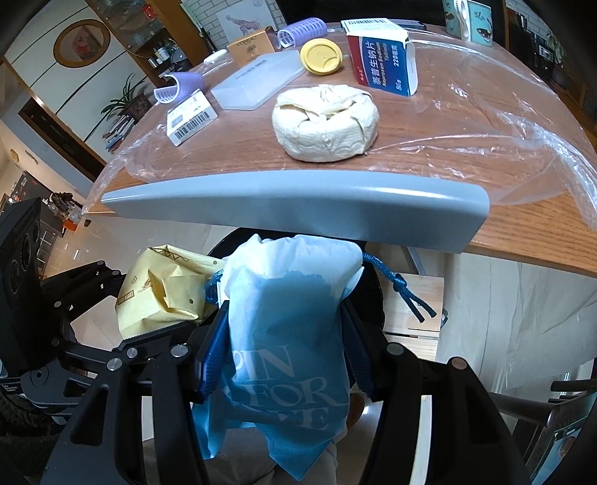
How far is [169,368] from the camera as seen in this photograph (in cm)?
6.4

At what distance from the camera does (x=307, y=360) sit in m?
0.088

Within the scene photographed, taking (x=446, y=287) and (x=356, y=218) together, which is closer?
(x=356, y=218)

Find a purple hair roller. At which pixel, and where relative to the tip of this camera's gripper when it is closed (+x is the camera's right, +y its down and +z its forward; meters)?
(177, 86), offset (-0.129, -0.229, 0.065)

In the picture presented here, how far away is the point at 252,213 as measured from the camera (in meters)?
0.112

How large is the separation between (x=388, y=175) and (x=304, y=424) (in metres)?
0.108

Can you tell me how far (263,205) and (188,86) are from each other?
23.7cm

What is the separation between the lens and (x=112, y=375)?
0.053m

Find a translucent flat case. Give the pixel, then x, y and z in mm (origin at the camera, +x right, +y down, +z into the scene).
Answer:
(258, 78), at (-25, -147, 153)

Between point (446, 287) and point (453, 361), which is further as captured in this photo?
point (446, 287)

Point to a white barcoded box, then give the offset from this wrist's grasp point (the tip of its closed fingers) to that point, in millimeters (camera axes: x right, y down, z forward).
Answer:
(190,115), offset (-91, -163, 44)

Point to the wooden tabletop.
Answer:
(522, 223)

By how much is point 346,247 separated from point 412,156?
0.059 m

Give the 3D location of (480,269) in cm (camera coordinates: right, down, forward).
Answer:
(78.5, 7.6, 68.8)

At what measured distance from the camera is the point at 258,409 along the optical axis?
8.0 centimetres

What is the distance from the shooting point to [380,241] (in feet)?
0.323

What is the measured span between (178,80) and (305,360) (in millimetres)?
296

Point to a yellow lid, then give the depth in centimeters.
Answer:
[320,56], 14.6 centimeters

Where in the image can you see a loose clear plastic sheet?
(485,123)

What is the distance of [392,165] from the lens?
0.097 m

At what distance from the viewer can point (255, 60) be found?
174 mm

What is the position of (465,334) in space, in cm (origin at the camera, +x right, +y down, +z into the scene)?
(66.3, 31.0, 62.3)

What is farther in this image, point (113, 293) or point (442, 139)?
point (113, 293)
